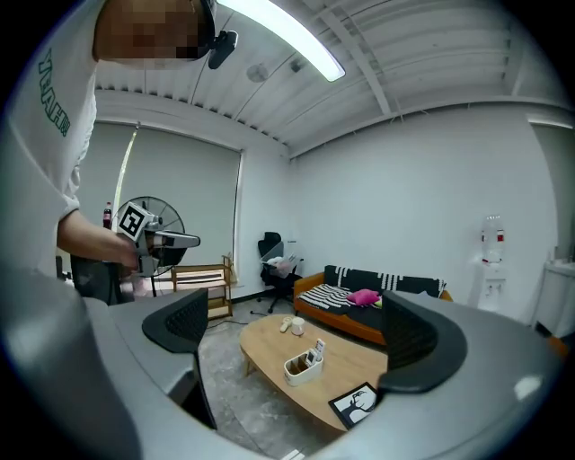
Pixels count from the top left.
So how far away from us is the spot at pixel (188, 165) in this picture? 1.609 meters
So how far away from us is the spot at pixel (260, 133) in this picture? 2.138 meters
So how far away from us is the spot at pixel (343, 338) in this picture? 1.122 meters
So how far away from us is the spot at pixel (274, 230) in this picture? 2.404 meters
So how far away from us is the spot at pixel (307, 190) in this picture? 2.418 meters
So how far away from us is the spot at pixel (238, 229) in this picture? 2.021 meters
